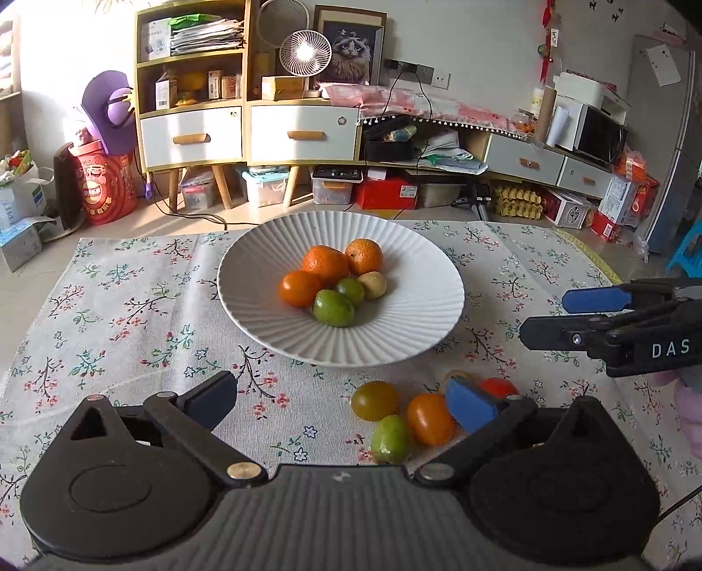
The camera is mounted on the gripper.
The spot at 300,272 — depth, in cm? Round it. ~27 cm.
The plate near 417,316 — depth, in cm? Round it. ~26 cm.
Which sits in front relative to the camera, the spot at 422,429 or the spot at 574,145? The spot at 422,429.
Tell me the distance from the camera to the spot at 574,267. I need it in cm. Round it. ~40 cm.
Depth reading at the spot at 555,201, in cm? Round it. ~134 cm.
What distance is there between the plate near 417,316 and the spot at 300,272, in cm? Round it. ~10 cm.
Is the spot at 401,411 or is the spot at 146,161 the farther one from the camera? The spot at 146,161.
